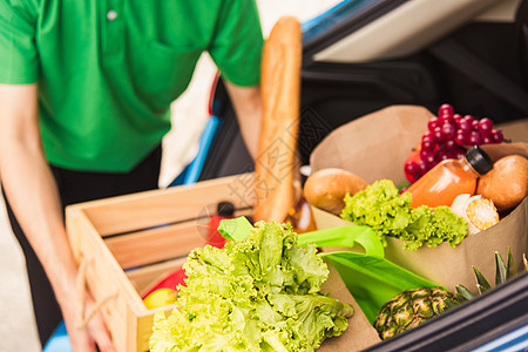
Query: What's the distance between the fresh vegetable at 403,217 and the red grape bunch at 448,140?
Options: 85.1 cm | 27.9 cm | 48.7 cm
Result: 27.9 cm
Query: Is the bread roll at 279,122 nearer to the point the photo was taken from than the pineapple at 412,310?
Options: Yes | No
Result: No
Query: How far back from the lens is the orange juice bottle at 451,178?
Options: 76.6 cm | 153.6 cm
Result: 153.6 cm
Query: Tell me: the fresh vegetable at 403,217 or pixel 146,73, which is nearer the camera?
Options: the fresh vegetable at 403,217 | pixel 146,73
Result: the fresh vegetable at 403,217
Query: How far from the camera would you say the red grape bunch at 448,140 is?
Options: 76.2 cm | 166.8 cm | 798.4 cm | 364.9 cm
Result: 166.8 cm
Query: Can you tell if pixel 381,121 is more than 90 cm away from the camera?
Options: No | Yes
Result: Yes
